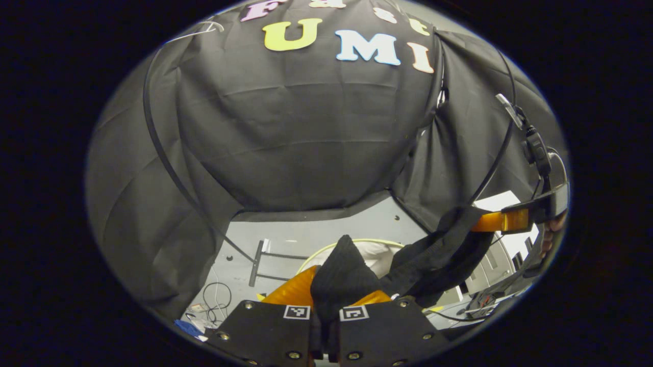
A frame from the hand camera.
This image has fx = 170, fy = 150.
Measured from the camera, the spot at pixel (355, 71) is 0.607 meters away.
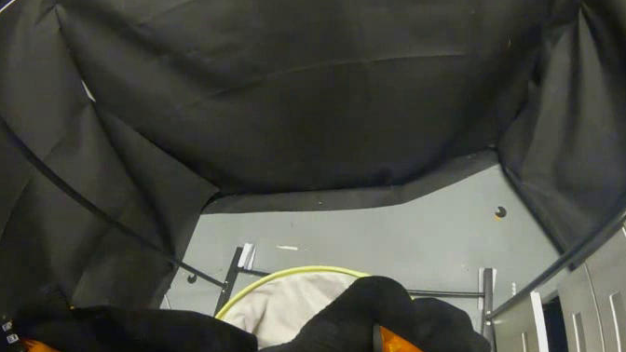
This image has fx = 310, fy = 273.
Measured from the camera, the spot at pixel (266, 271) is 0.960 meters away.
